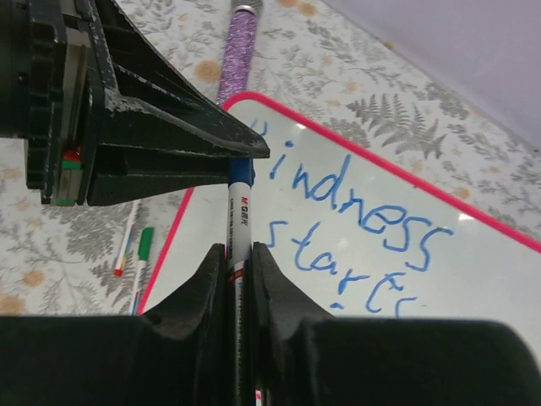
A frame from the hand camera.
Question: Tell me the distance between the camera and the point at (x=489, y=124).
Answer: Roughly 598 millimetres.

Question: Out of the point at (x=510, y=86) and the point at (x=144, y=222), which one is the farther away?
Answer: Farther: the point at (x=510, y=86)

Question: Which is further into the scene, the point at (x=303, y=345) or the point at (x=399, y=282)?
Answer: That's the point at (x=399, y=282).

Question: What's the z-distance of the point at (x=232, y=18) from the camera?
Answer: Estimated at 543 millimetres.

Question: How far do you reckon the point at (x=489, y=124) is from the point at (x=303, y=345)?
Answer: It's about 666 millimetres.

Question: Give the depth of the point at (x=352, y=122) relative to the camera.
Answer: It's 553 millimetres away.

